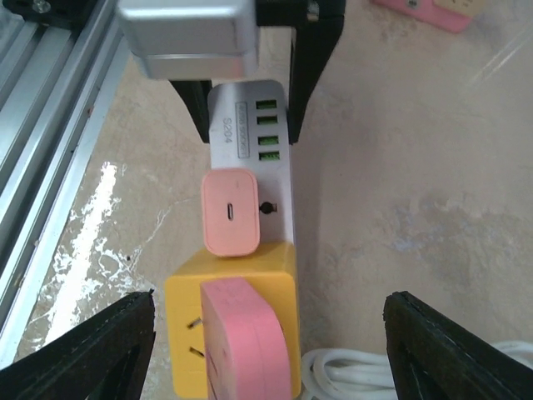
(1) To get to the light pink plug at (x=231, y=212) in this view, which way must the aluminium rail at (x=50, y=125) slide, left or right?
1. right
2. left
Solution: 1
(2) Across the image, toward the aluminium rail at (x=50, y=125), which way does the yellow cube at (x=275, y=267) need to go? Left or right?
1. right
2. left
Solution: 2
(3) To land on the aluminium rail at (x=50, y=125), should the light pink plug at (x=231, y=212) move up or down on screen?
1. down
2. up
Solution: 2
(4) From the yellow cube at (x=275, y=267), is the aluminium rail at (x=50, y=125) down or up in the frame?
1. down
2. up
Solution: 2
